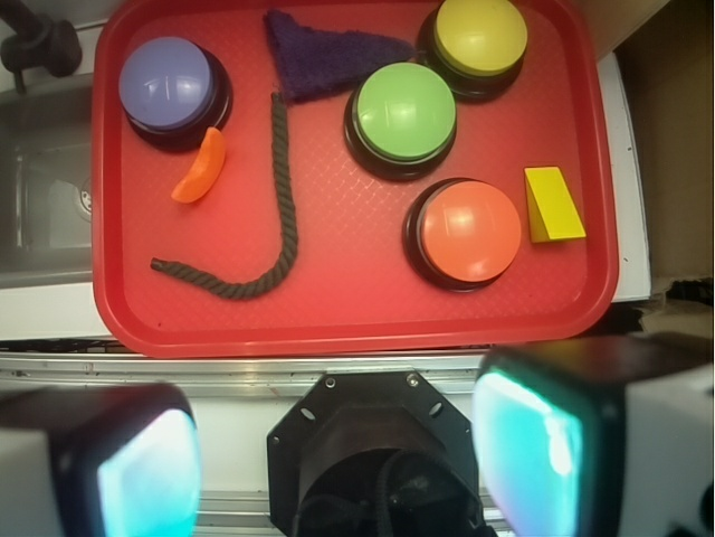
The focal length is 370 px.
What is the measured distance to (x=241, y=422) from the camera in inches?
10.71

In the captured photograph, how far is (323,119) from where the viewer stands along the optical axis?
0.286 metres

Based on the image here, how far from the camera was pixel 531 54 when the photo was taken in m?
0.297

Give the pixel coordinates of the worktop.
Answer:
(240, 446)

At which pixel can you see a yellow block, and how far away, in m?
(554, 205), 0.280 m

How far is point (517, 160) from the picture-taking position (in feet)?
0.962

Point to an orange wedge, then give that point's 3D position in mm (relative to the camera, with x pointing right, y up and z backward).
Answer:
[200, 175], at (-99, 71, -261)

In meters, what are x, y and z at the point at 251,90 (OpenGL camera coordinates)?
(-0.069, 0.144, -0.284)

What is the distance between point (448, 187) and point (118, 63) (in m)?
0.273

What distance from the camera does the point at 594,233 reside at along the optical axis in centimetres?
28.9

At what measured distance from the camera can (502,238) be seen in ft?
0.841

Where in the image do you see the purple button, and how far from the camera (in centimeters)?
[170,81], 24.9 centimeters

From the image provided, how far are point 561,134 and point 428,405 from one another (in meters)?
0.246

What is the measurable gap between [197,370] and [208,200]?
12.8cm

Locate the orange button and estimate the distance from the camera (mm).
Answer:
(469, 231), 254 mm

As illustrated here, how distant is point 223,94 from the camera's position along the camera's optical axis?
0.269 metres

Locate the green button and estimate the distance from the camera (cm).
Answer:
(403,111), 25.6 cm

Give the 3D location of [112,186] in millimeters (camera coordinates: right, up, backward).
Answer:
(-171, 66, -268)

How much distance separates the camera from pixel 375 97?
257 millimetres

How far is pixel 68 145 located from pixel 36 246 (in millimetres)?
83
